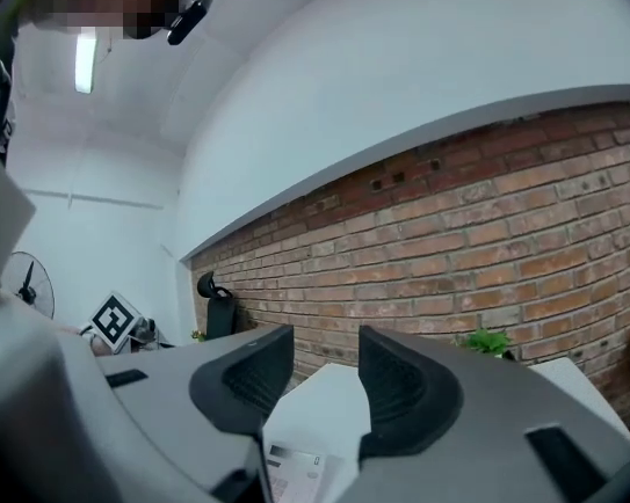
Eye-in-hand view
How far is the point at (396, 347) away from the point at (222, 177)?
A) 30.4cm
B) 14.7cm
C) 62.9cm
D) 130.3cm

D

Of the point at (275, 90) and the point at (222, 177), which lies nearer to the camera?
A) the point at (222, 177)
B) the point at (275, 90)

B

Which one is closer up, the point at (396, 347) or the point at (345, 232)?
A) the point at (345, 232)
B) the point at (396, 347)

B

